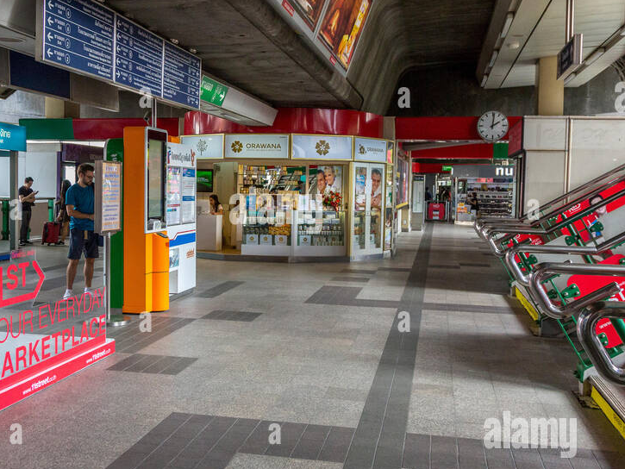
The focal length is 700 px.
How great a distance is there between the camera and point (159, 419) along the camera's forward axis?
4518 mm

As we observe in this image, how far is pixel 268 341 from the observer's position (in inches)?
271

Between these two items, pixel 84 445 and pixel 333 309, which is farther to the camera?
pixel 333 309

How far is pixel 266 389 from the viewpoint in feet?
17.3

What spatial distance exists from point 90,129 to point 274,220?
5278 mm

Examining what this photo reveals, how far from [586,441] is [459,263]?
1091cm

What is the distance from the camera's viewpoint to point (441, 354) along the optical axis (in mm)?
6627

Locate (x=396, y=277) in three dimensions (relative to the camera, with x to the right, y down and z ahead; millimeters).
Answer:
(1504, 772, 12552)

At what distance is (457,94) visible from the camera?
19.3m

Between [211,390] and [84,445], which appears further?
[211,390]

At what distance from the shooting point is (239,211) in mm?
15381

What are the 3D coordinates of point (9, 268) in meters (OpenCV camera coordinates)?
(-2.15, 0.24, 4.82)

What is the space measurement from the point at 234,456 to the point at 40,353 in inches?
85.2

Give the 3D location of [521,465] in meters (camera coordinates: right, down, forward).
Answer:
(1.17, 1.30, 3.96)

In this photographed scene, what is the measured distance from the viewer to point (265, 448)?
4071 mm

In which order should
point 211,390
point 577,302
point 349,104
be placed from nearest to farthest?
point 577,302, point 211,390, point 349,104

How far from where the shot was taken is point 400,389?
5423 mm

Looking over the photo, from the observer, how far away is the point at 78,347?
231 inches

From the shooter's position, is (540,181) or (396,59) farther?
(396,59)

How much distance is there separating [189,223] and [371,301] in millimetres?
2749

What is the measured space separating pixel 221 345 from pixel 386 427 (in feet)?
8.34

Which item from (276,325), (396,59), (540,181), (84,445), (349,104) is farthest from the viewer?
(396,59)

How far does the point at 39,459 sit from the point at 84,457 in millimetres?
242
